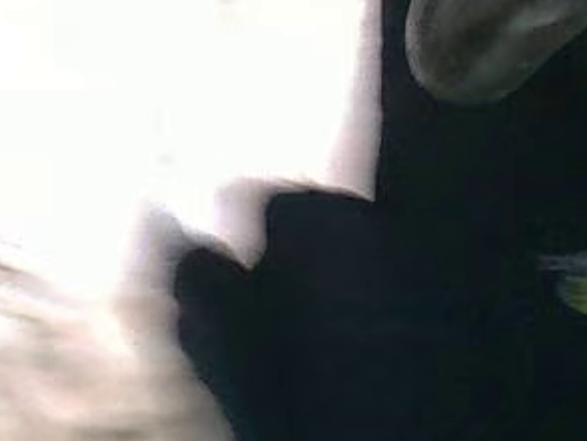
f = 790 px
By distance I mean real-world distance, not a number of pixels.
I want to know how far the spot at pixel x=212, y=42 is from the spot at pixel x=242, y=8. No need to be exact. I get 0.05m.
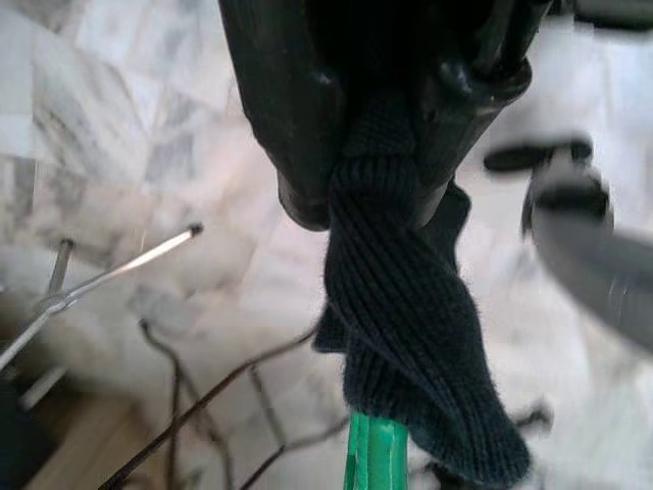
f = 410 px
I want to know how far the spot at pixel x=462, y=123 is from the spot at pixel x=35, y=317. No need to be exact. I get 1.04m.
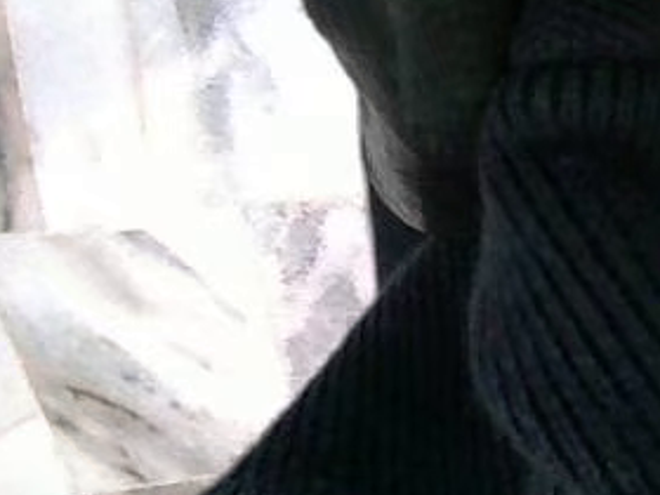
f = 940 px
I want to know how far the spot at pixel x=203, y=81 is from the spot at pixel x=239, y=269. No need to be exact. I get 0.19m.
